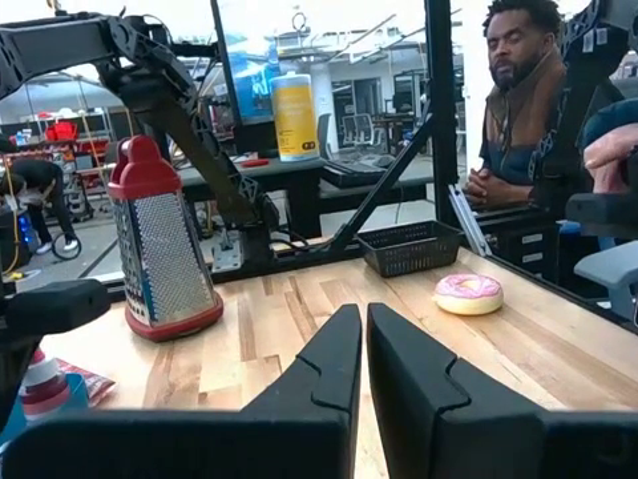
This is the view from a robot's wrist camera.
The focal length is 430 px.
As for the surface at x=186, y=274 and the surface at x=4, y=61, the farther away is the surface at x=186, y=274.
The camera sees the surface at x=335, y=229 at a depth of 1083 mm.
The direct distance between the surface at x=128, y=234 and the surface at x=552, y=312 works out to 522 mm.
